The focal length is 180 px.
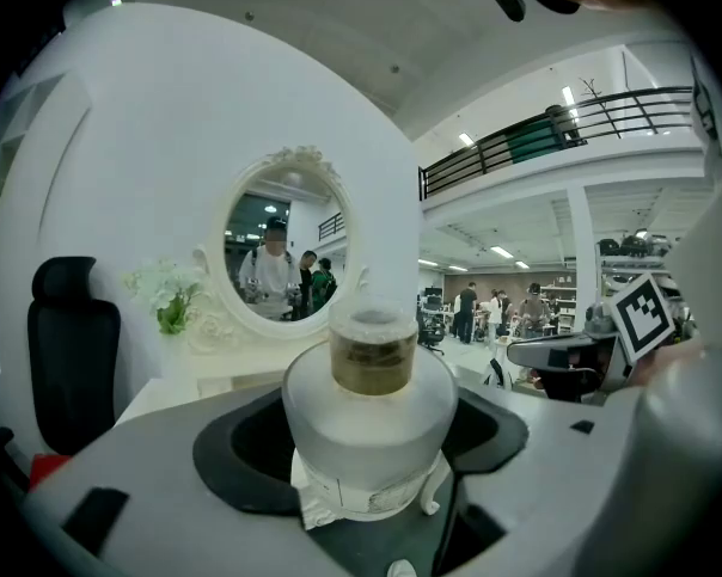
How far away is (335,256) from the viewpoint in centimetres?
69.1

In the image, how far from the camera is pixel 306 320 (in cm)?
60.3

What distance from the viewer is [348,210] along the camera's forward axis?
0.679 m

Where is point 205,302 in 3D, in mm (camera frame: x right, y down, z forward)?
(-444, 39, 423)

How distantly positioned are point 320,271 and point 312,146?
1.569 ft

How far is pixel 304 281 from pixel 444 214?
2821 mm

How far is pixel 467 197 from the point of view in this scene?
2.264 meters

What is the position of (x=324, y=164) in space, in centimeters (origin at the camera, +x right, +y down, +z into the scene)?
(-13.8, -46.5, 59.4)

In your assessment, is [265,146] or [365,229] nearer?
[265,146]

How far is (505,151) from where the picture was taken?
1.909 meters

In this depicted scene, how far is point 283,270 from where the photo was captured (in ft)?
1.939

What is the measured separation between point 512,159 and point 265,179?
3.307m

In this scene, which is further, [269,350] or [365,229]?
[365,229]

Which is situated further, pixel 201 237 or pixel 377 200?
pixel 377 200

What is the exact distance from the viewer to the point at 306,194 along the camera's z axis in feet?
2.026

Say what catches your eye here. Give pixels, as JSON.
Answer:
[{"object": "small bottle", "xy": [367, 423]}]

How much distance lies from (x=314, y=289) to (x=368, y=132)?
82.0 cm

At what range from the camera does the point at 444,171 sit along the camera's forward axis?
270.6 cm
